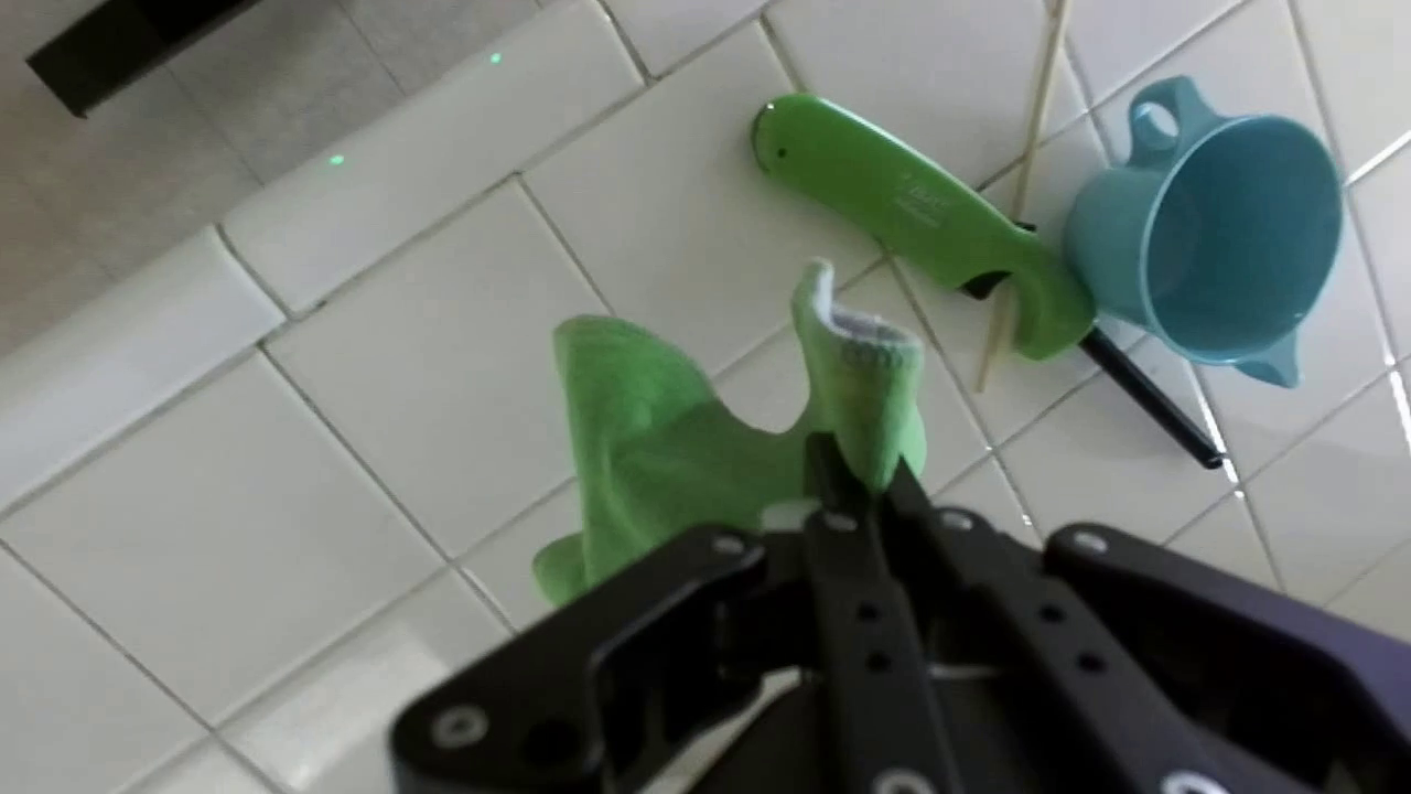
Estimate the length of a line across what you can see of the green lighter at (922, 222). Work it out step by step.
Physical size ~ 3.7 cm
Edges: (899, 256), (954, 178)
Size in pixels = sqrt((954 - 899)**2 + (256 - 178)**2) = 95 px
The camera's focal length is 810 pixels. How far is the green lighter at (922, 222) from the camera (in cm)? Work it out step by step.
Distance from the camera = focal length * physical size / size in pixels = 810 * 3.7 / 95 = 31.5 cm
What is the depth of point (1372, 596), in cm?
48.2
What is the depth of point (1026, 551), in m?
0.125
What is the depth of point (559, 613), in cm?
10.5
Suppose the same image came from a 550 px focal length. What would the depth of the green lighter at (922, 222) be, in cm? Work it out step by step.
Distance from the camera = focal length * physical size / size in pixels = 550 * 3.7 / 95 = 21.4 cm
